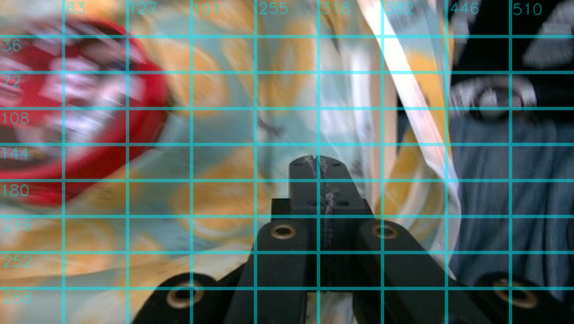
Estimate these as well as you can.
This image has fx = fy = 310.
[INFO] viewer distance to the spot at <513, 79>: 289mm
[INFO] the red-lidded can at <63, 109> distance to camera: 92mm
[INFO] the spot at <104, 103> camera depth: 94mm
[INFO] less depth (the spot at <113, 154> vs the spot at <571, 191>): the spot at <113, 154>
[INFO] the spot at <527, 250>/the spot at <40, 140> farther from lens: the spot at <527, 250>
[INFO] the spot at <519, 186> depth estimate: 207mm
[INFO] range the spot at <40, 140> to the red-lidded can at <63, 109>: 11mm
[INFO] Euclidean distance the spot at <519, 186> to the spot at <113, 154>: 240mm
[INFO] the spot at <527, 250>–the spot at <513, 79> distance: 179mm
